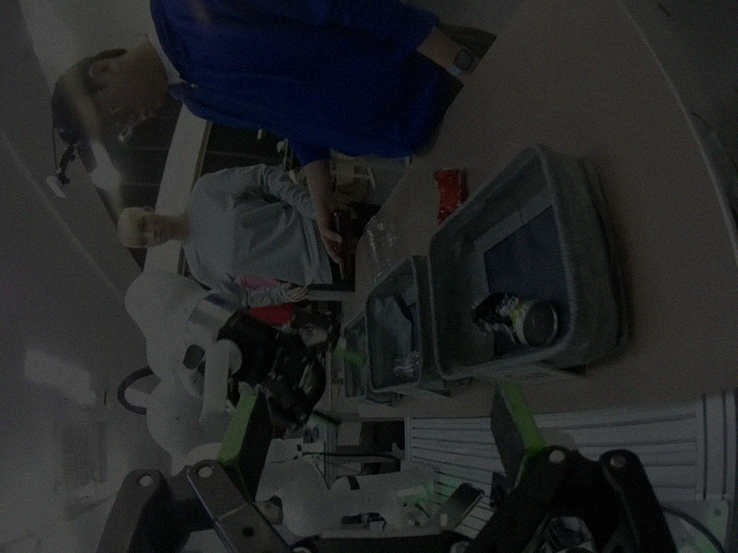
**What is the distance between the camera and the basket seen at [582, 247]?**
13.7 inches

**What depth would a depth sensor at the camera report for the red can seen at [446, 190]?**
27.7 inches

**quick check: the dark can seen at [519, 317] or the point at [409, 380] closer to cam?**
the dark can seen at [519, 317]

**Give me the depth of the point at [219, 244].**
52.4 inches

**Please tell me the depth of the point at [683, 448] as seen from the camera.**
14.9 inches

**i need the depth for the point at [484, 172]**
25.6 inches

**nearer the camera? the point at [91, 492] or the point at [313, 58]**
the point at [313, 58]

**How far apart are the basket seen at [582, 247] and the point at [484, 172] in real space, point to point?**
13.2 inches

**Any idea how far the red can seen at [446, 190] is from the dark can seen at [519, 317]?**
12.6 inches

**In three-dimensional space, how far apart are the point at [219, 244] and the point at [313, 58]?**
32.1 inches

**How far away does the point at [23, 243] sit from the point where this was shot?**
69.1 inches

